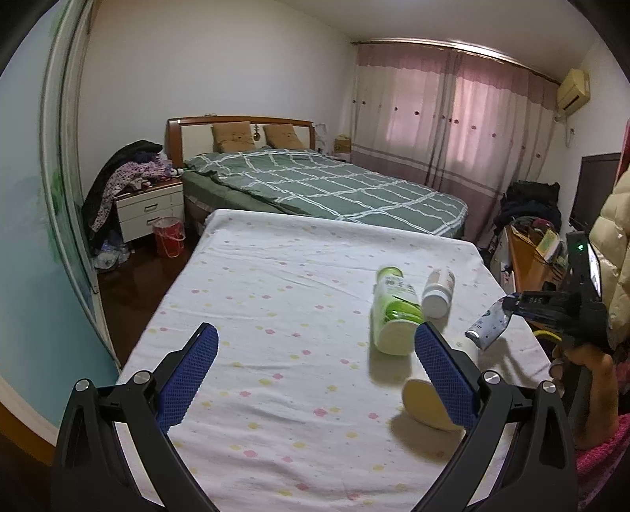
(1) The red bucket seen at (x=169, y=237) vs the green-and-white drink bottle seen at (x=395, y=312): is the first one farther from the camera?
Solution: yes
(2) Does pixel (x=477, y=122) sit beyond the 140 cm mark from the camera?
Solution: yes
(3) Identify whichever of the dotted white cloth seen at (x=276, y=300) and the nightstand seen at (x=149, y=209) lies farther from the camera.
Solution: the nightstand
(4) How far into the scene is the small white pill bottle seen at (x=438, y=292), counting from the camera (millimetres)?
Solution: roughly 304 mm
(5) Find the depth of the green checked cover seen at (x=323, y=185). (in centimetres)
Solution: roughly 165.1 cm
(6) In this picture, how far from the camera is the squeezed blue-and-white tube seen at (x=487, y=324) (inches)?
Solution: roughly 9.6 in
